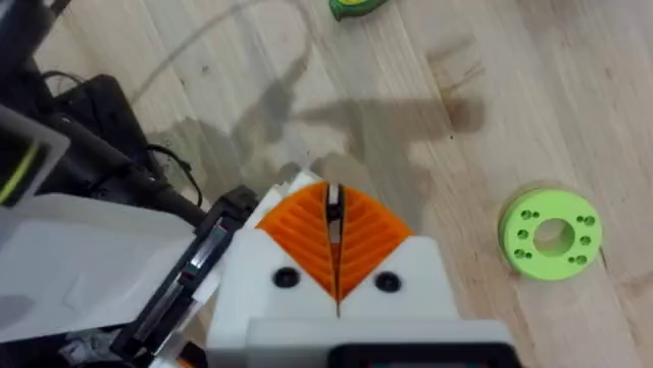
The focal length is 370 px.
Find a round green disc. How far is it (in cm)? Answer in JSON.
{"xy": [552, 259], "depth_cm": 35.8}
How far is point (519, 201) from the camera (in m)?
0.359
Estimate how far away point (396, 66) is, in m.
0.356
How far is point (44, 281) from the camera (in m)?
0.137
